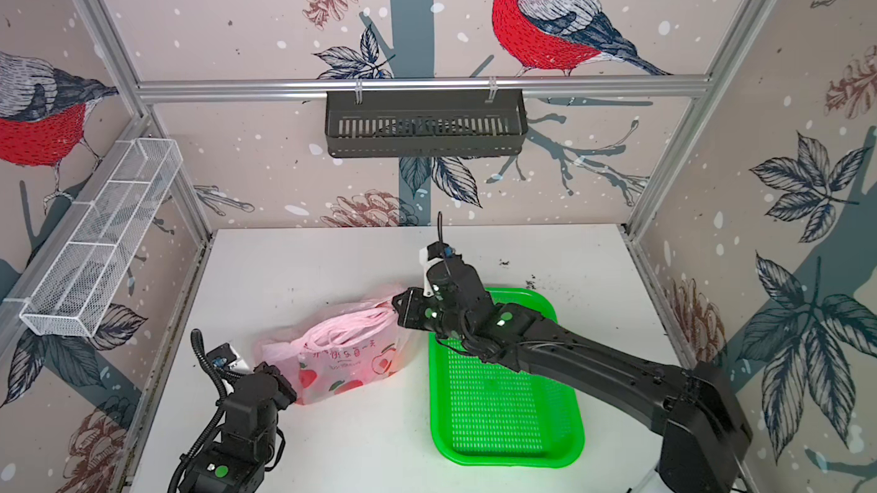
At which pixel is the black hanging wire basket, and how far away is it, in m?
(378, 125), 1.103 m
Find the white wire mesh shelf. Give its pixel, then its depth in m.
(97, 242), 0.794 m
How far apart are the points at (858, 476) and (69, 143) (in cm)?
136.7
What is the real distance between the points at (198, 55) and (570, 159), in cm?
88.9
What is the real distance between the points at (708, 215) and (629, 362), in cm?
67.7
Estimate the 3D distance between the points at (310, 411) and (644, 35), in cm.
101.6
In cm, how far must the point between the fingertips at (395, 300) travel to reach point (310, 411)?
29.6
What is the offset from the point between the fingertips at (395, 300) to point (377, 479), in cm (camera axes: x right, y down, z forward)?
-3.2, 32.9, 0.4
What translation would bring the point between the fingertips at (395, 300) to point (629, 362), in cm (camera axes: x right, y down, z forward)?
26.4, 4.8, -31.6
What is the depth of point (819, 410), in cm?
71.4
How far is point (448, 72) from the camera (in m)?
0.983
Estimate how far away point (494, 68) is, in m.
0.964
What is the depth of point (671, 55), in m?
0.926
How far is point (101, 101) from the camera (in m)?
0.893
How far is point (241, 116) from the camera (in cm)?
103.6
